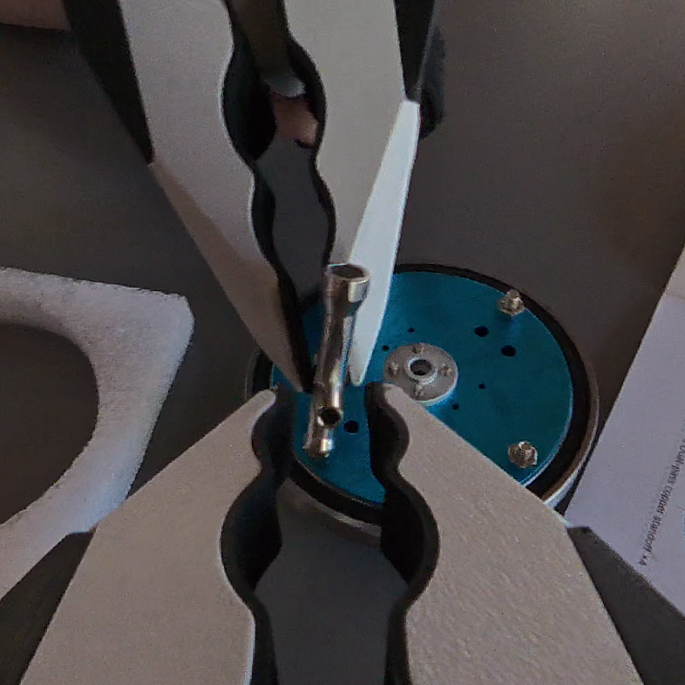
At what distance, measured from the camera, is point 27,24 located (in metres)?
0.373

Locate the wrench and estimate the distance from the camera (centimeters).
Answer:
(340,323), 15.0 centimeters

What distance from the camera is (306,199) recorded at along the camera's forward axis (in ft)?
0.936

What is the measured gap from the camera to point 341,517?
17.5 centimetres

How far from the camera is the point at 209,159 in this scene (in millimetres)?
171

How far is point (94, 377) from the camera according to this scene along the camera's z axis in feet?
0.741

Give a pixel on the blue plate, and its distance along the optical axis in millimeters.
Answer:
(491, 369), 192 millimeters

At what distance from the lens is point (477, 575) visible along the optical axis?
84 millimetres

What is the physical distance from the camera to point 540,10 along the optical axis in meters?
0.370
